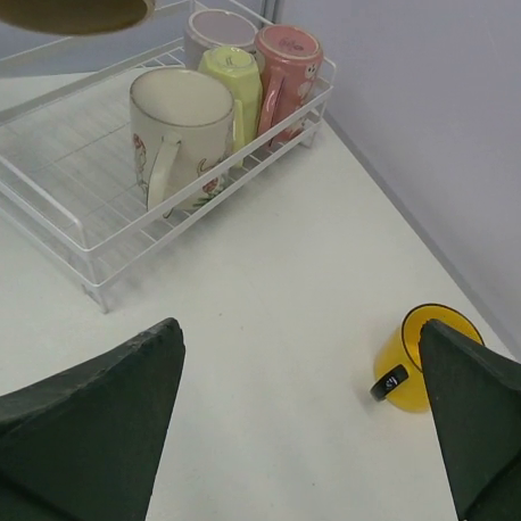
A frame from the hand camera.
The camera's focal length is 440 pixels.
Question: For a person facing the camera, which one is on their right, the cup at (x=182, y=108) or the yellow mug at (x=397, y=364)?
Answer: the cup

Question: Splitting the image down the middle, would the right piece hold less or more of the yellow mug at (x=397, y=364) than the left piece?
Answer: more

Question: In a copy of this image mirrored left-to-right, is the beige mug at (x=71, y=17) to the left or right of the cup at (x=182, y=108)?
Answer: right

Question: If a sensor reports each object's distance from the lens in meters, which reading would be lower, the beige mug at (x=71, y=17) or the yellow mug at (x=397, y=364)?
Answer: the beige mug

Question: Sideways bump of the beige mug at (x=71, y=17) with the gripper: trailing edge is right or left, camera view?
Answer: right

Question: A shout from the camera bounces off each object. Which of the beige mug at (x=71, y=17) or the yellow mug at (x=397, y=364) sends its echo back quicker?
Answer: the beige mug

